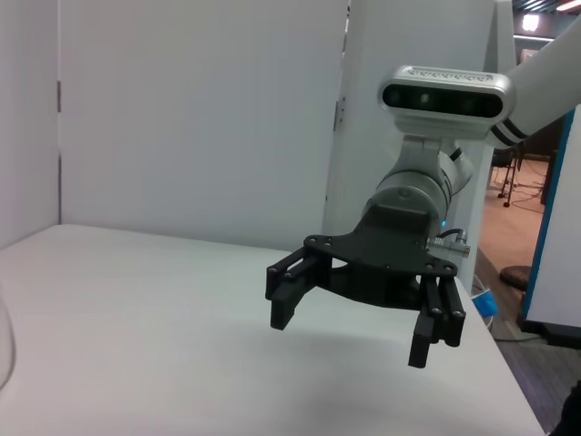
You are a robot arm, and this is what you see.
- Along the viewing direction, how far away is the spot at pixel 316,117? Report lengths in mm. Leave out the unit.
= 781
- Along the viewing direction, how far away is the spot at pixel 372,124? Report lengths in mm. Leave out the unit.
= 786
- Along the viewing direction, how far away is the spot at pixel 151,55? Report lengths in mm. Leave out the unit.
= 765
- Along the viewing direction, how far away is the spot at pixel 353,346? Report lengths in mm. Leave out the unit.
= 535
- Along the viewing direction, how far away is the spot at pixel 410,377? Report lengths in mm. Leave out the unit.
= 489
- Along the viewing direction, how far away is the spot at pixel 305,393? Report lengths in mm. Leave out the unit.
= 447
